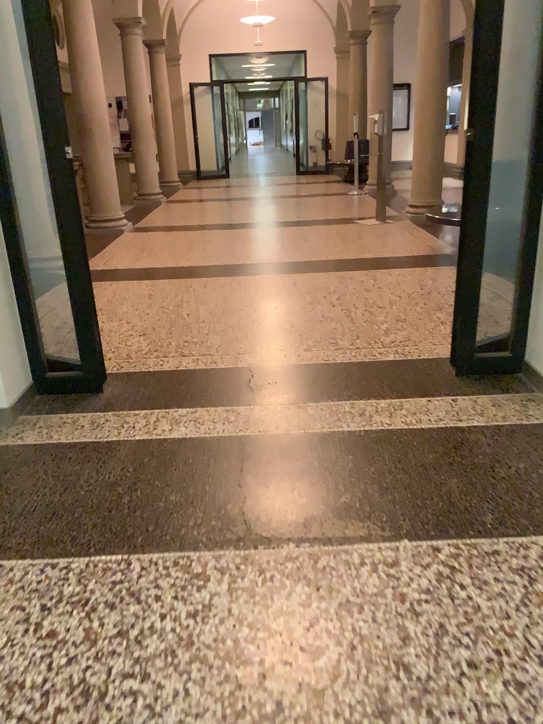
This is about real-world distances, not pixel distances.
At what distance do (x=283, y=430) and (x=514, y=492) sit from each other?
3.18 ft

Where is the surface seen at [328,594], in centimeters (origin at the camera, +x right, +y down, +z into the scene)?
(16, 67, 170)

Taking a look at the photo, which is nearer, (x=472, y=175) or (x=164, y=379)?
(x=472, y=175)

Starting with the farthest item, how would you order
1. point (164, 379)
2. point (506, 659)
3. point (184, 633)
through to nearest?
1. point (164, 379)
2. point (184, 633)
3. point (506, 659)

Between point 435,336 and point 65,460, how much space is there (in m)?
2.27

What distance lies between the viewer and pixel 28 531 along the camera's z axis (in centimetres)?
201

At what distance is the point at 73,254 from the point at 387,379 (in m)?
1.65

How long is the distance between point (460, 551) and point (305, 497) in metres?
0.55

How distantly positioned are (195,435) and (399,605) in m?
1.22

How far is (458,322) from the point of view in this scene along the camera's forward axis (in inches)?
120

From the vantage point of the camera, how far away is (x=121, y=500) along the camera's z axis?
2150mm

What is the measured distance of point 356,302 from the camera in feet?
14.3

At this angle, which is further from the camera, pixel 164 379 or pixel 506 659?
pixel 164 379

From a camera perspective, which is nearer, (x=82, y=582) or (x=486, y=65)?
(x=82, y=582)

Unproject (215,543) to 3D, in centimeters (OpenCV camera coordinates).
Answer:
(-18, 60, 192)

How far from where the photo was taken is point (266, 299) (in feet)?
14.8

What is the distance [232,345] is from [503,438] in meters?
1.71

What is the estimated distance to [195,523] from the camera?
2.02 m

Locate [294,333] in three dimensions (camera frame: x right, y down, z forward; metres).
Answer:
(0.15, -0.13, 3.79)

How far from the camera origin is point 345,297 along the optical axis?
4508 mm

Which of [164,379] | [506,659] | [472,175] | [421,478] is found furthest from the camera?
[164,379]

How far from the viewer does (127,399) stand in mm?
2971

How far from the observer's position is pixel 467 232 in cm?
289
